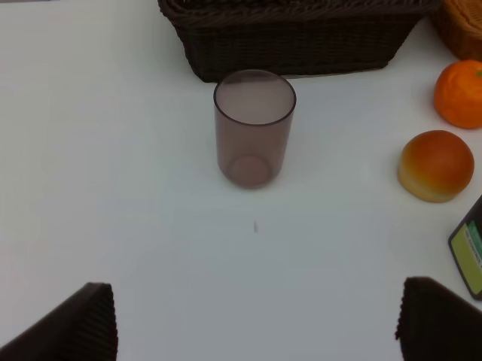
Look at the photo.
If you measured the upright cup with a tape, what would you get along its longest side?
=> 0.109 metres
Tell me how wide the upright cup is.
=> 0.062 metres
Tell me the distance between the camera and the dark basket.
=> 0.478 metres
